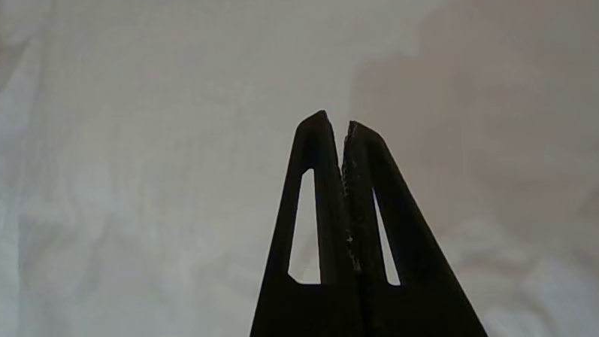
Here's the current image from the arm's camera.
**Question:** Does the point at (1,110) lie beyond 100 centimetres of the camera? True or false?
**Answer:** False

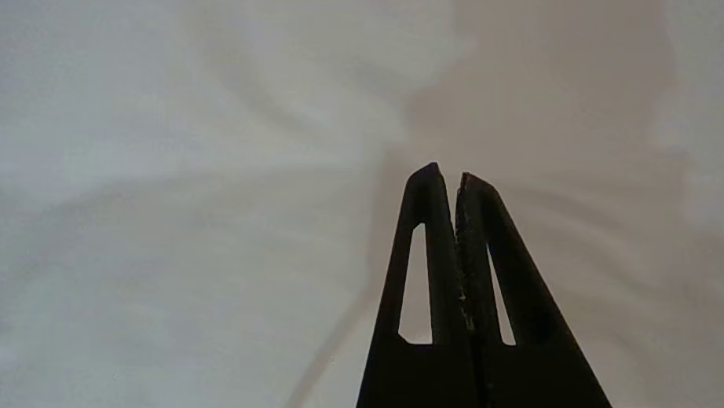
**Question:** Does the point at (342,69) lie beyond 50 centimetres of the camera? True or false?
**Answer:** False

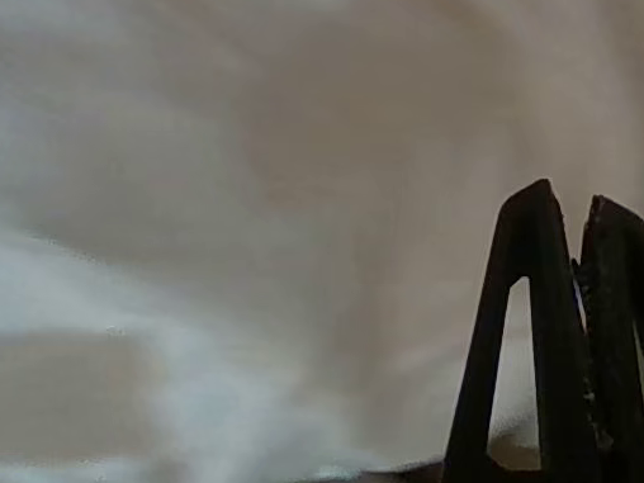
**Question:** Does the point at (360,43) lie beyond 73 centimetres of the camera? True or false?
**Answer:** False

